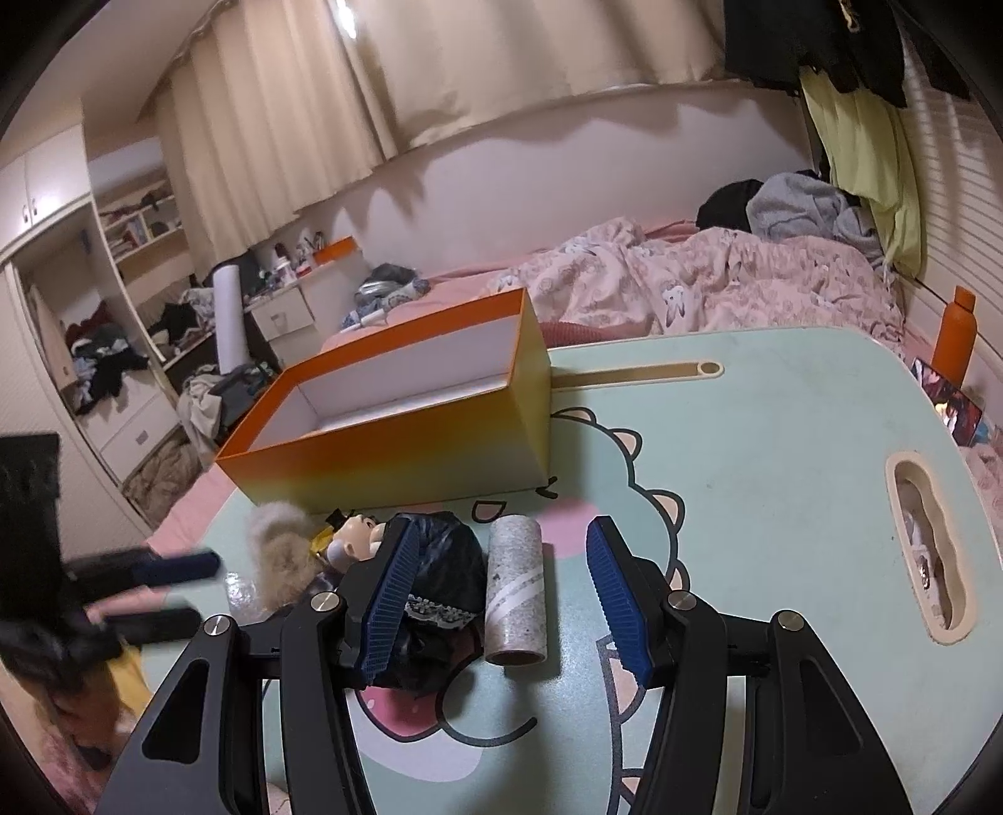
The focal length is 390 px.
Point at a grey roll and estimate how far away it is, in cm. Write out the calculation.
Pixel: (516, 590)
Edges: (486, 590), (545, 590)
Size in the image = 545 − 486 = 59 px
Real size ≈ 2.3 cm
Depth = focal length × real size ÷ size in the image = 390 × 2.3 ÷ 59 = 15.2 cm
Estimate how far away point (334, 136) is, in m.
1.07
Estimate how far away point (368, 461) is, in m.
0.21
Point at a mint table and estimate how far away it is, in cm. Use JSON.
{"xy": [753, 477], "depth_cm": 16.8}
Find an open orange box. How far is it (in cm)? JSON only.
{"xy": [402, 433], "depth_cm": 19.5}
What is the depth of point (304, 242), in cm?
145.6
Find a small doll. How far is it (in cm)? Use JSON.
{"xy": [355, 536], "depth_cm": 18.3}
